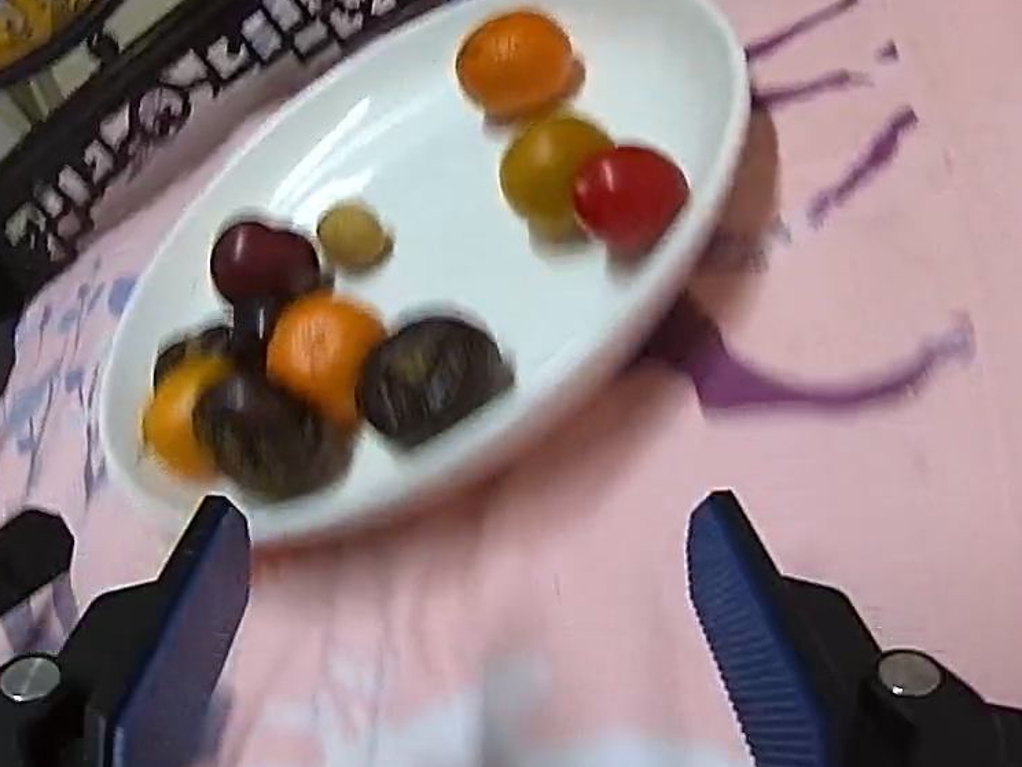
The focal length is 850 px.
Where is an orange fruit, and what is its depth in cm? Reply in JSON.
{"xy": [513, 63], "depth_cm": 30.2}
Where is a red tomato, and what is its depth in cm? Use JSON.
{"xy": [627, 194], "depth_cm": 21.9}
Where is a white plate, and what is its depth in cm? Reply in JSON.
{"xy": [383, 131], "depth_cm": 37.0}
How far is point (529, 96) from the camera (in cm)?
30.7
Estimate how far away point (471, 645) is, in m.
0.187
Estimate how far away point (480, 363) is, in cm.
21.1
